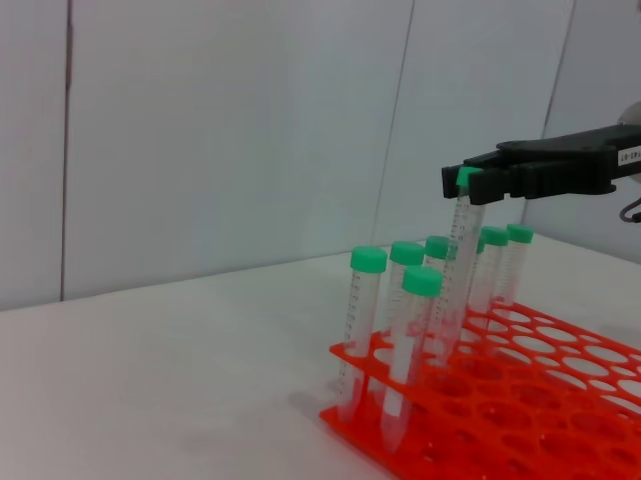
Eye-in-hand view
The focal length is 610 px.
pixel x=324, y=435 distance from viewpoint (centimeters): 37.8
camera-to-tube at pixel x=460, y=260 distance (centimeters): 36.8
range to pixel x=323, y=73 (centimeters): 62.1
